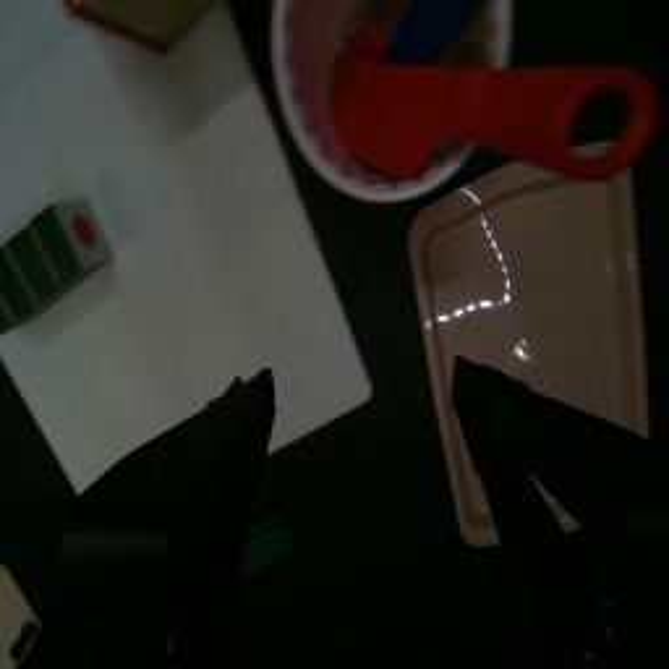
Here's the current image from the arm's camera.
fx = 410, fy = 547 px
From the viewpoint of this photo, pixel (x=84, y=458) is 13.2 in away.
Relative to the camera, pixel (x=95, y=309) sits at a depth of 12.0 in.
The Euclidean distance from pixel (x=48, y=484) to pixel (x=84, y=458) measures 1.6 in.
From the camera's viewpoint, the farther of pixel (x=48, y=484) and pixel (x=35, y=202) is pixel (x=48, y=484).
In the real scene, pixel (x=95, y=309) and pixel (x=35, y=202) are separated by 2.6 in, point to point.
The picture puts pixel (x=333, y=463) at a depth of 12.7 in.
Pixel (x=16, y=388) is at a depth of 12.6 in.
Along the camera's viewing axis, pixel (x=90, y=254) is 10.8 in out.
